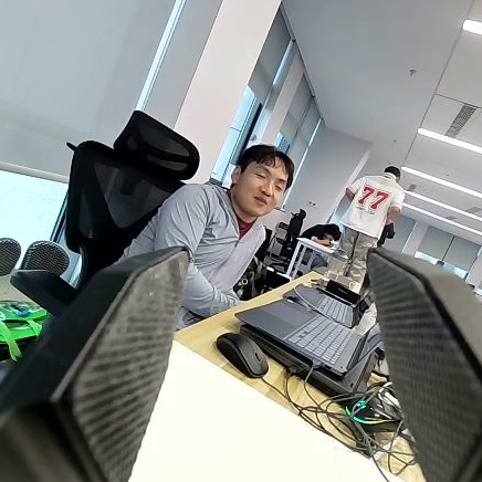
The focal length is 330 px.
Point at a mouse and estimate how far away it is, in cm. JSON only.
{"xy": [242, 352], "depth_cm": 58.2}
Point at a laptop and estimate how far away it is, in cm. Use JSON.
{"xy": [308, 333], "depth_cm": 77.9}
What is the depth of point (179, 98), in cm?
144.7
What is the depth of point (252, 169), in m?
1.035
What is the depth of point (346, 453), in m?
0.459
